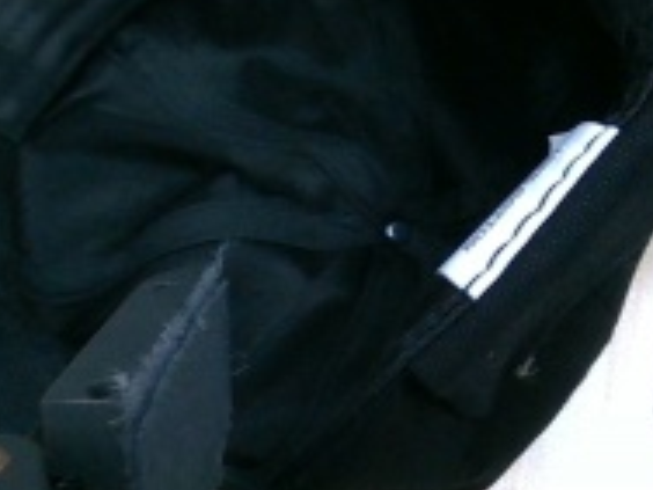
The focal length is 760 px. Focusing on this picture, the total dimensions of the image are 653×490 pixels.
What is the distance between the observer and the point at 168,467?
0.258 ft

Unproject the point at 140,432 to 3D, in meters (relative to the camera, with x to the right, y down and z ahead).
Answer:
(-0.017, 0.018, 0.071)

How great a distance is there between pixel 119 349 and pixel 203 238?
5.61 inches

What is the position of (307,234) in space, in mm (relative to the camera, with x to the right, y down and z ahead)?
(-5, -3, 221)

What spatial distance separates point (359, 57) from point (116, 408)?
0.18m

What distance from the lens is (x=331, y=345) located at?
21.0 cm

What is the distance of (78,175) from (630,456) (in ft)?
0.58

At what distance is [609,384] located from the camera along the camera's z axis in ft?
0.67

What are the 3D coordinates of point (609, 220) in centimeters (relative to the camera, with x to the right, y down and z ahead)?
(4.7, -0.4, 12.1)

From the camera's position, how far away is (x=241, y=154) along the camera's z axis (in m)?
0.23

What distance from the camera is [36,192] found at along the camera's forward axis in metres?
0.23

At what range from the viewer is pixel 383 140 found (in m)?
0.23

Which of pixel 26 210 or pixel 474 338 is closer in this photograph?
pixel 474 338

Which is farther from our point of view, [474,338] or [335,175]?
[335,175]

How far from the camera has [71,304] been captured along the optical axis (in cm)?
21.2

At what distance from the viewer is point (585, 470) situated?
19.1cm

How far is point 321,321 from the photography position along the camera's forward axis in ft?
0.69

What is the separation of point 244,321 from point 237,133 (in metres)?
0.06

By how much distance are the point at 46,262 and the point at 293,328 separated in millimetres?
72

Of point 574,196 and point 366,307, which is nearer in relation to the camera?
point 574,196

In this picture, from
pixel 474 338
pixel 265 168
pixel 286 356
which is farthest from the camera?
pixel 265 168

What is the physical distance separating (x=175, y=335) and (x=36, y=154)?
0.17m

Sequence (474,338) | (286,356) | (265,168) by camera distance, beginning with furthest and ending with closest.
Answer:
(265,168)
(286,356)
(474,338)
